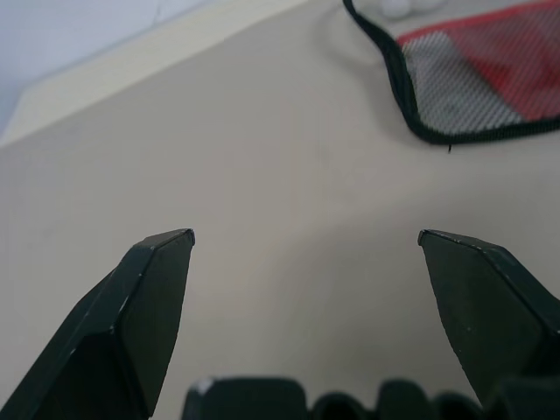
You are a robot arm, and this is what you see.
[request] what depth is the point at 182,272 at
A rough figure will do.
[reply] Depth: 9 centimetres.
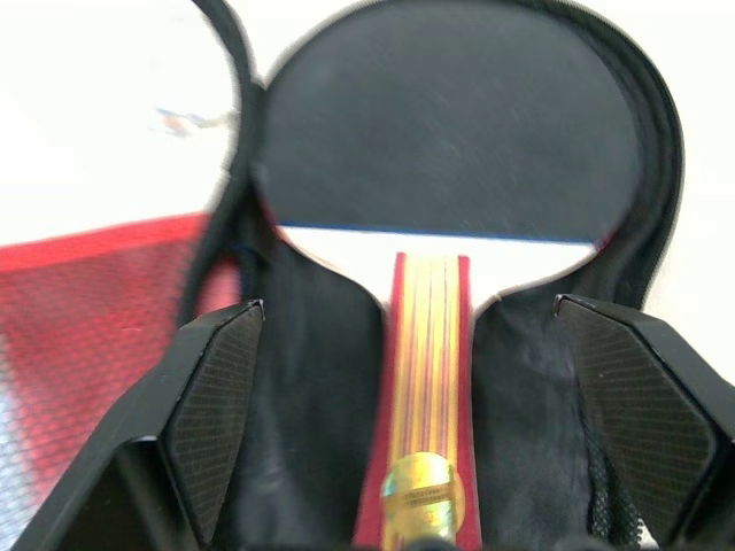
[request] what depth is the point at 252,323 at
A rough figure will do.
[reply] Depth: 10 centimetres.
